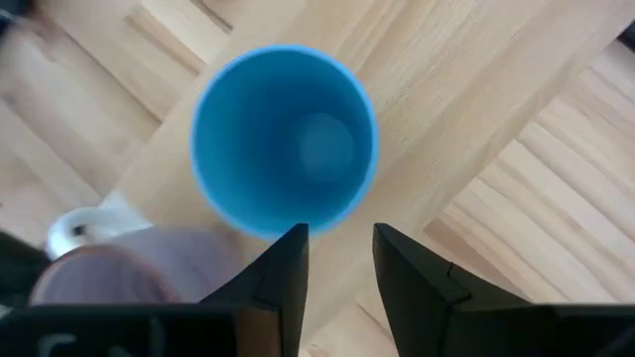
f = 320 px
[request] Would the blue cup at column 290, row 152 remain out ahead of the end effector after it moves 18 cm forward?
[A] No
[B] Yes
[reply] [A] No
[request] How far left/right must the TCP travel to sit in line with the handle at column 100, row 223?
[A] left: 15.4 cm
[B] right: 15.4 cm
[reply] [A] left: 15.4 cm
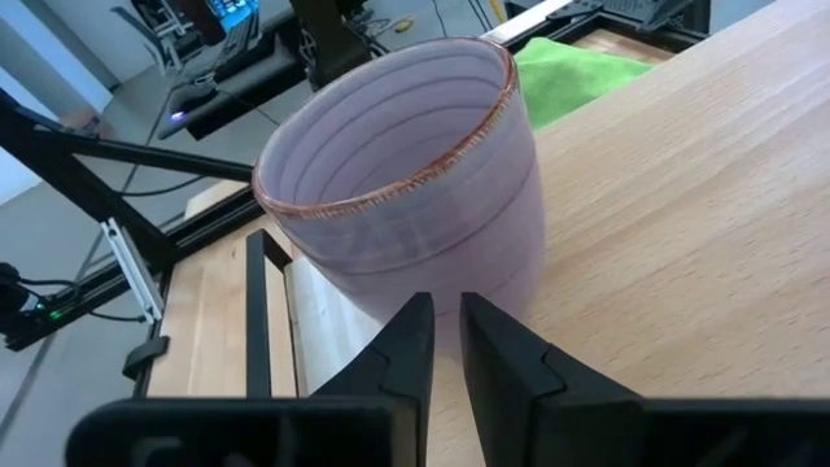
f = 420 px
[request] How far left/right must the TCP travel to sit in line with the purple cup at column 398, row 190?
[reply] Left: 1.4 cm
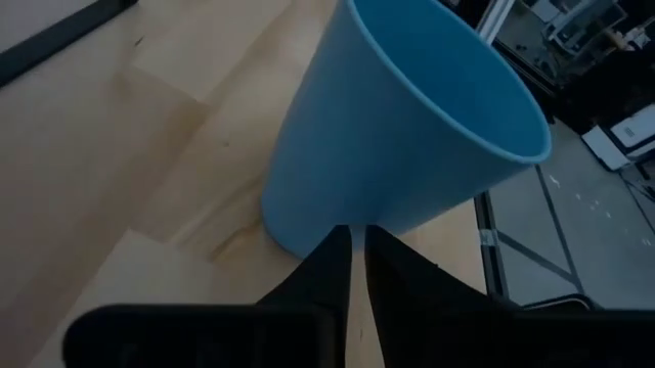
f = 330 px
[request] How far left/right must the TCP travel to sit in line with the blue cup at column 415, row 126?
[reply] Right: 1.1 cm
